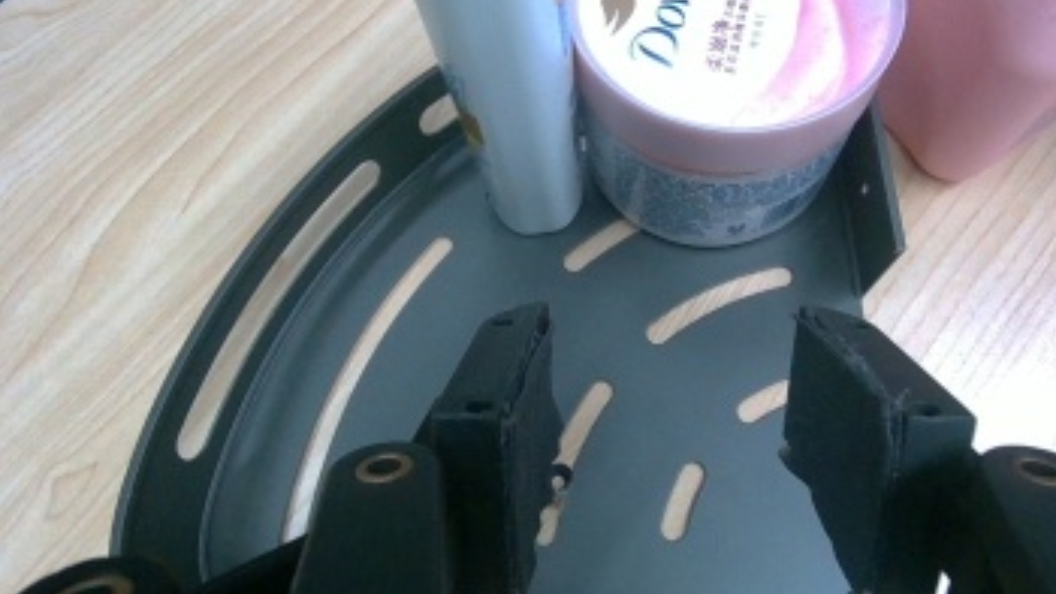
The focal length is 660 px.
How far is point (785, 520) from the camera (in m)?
0.207
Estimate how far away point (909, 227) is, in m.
0.239
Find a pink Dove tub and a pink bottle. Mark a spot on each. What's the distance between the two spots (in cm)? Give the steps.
Pink Dove tub: pixel (731, 61), depth ≈ 17.7 cm
Pink bottle: pixel (1018, 40), depth ≈ 17.9 cm
Difference across the image ≈ 8.0 cm
Depth difference = 17.9 − 17.7 = 0.2 cm
Distance = √(difference across the image² + depth difference²) = √(8.0² + 0.2²) = 8.0 cm
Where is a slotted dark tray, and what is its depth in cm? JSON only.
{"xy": [393, 191], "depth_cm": 24.3}
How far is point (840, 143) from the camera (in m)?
0.198
